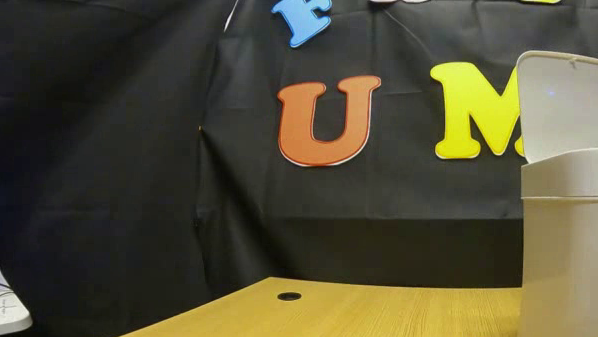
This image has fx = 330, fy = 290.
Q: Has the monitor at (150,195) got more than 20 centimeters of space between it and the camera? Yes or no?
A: can't see any monitor
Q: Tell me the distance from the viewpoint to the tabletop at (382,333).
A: 39.5 centimeters
